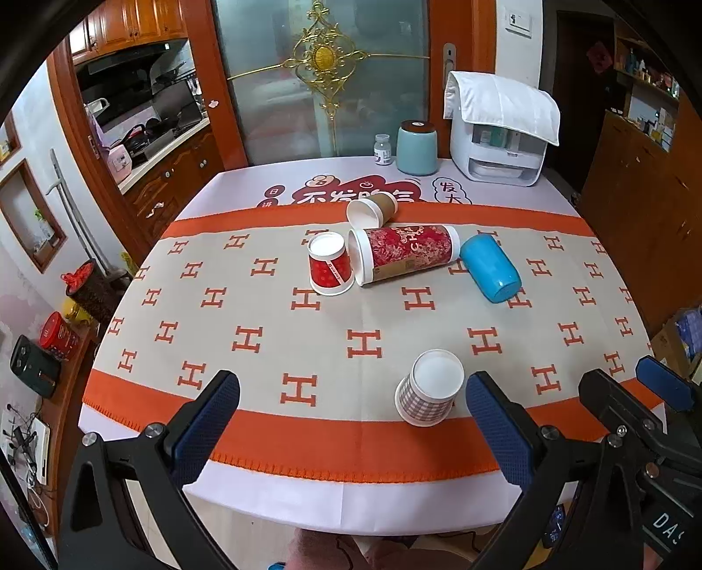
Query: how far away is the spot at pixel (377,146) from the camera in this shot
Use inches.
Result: 26.0 inches
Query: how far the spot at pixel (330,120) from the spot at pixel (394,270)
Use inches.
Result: 24.0 inches
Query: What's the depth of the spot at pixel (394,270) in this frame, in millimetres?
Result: 387 millimetres
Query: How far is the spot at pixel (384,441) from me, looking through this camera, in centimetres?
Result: 27.8 centimetres
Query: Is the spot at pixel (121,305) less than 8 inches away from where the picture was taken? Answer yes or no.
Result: no
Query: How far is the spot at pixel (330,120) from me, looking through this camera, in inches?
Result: 27.7 inches
